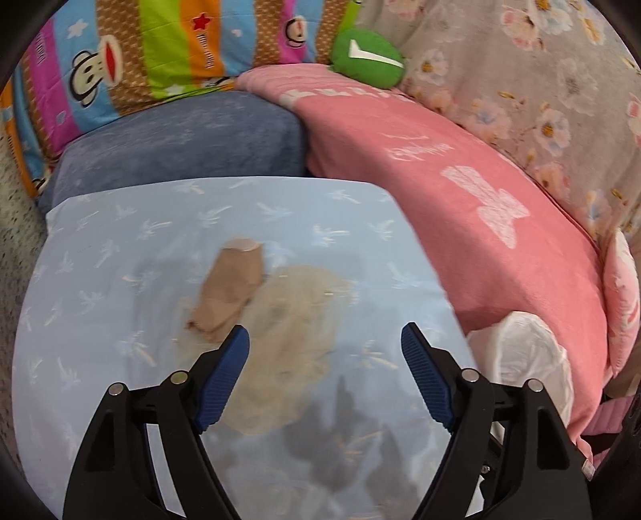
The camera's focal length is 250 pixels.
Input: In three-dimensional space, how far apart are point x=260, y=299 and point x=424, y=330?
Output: 19.9 cm
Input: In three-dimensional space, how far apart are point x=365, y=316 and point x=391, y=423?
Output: 12.6 cm
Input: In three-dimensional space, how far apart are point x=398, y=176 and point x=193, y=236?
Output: 38.0 cm
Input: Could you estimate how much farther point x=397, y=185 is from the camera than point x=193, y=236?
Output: 16.9 cm
